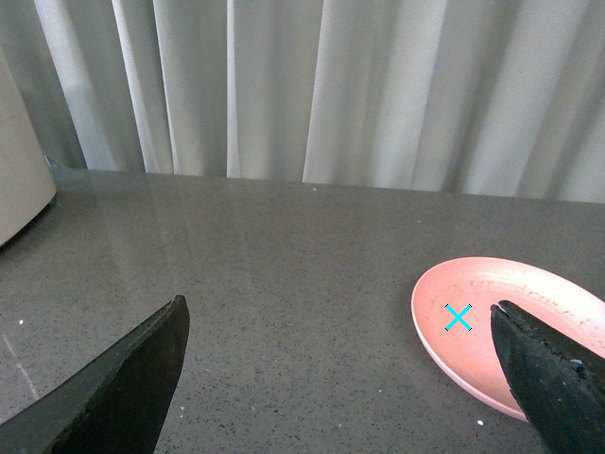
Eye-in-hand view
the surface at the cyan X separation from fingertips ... 14.7 inches
